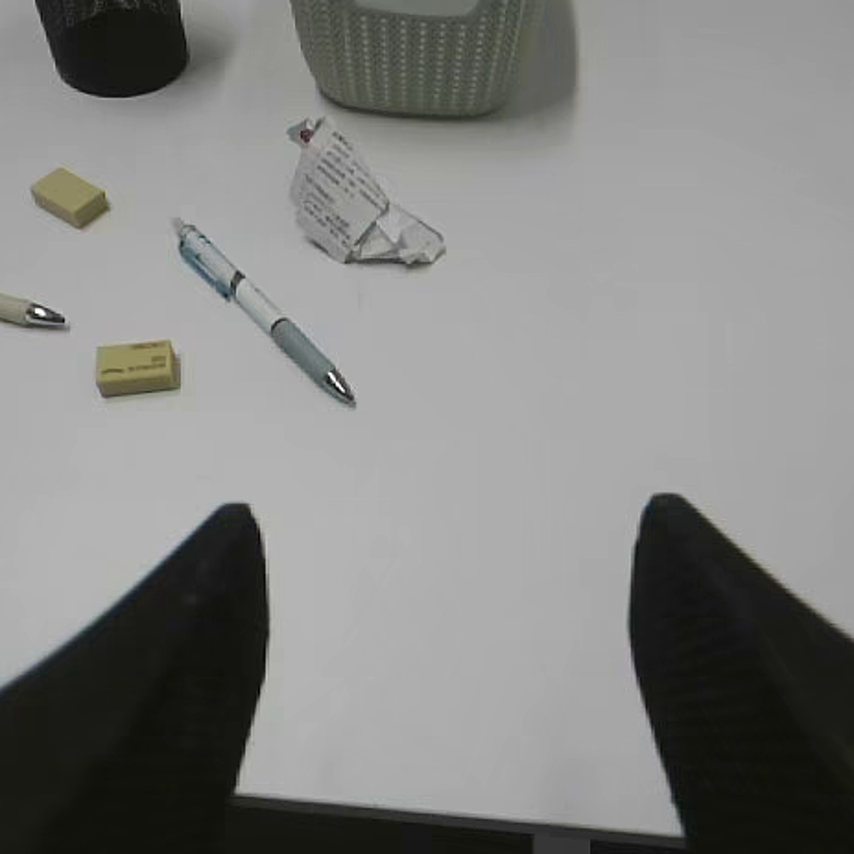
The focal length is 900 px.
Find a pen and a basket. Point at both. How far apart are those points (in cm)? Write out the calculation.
Pen: pixel (196, 249), depth ≈ 45.0 cm
Basket: pixel (397, 41), depth ≈ 48.6 cm
Offset in the image plane ≈ 15.2 cm
Depth offset = 48.6 - 45.0 = 3.6 cm
Straight-line distance = √(offset in the image plane² + depth offset²) = √(15.2² + 3.6²) = 15.6 cm
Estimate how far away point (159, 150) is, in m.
0.50
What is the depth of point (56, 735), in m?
0.07
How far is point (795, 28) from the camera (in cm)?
61.8
